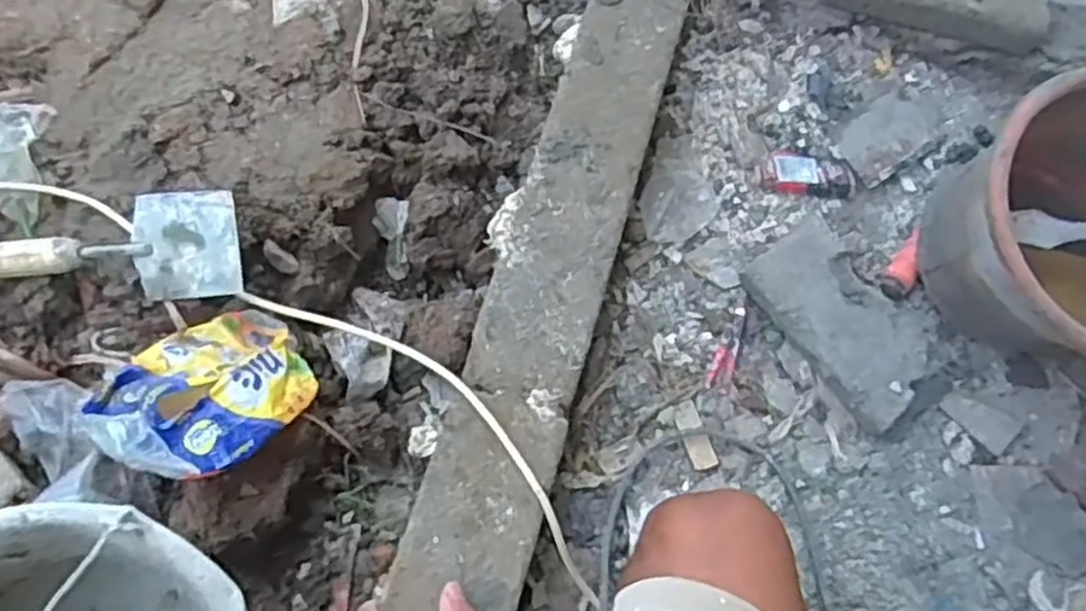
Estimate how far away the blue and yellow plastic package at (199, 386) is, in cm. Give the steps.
Edges: (98, 447), (295, 339)
Actual size: about 19.2 cm
Size in pixels = sqrt((295 - 98)^2 + (447 - 339)^2) = 225 px
Focal length: about 810 px
Distance = focal length * actual size / size in pixels = 810 * 19.2 / 225 = 69.1 cm
